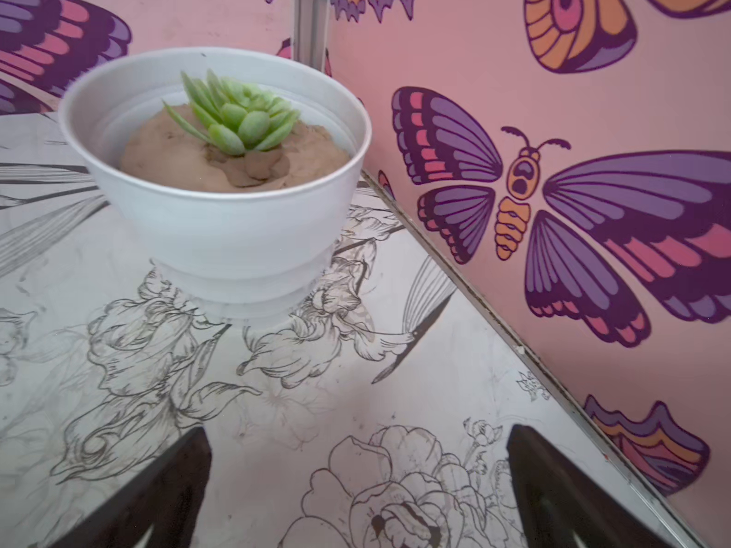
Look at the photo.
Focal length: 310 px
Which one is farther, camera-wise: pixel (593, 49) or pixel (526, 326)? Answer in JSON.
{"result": "pixel (526, 326)"}

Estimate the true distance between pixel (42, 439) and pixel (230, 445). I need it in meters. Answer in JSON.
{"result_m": 0.086}

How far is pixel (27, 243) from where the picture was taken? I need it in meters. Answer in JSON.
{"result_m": 0.207}

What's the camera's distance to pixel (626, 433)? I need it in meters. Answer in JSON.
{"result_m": 0.222}

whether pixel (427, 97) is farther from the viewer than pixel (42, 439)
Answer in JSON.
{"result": true}

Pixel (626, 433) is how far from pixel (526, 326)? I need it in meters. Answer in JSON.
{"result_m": 0.090}

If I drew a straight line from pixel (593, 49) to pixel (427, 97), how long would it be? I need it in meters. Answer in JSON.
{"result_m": 0.139}

